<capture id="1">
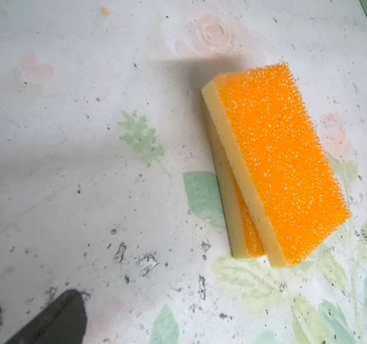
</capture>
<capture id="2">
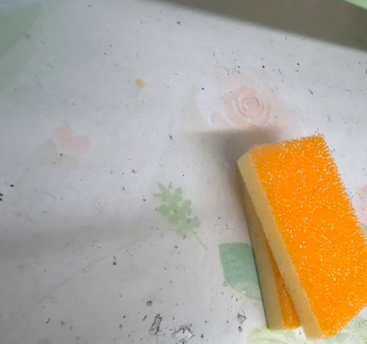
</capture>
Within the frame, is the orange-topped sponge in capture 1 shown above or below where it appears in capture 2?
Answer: above
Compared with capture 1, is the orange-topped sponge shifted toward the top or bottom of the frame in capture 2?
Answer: bottom
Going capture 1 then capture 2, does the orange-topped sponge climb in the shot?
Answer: no
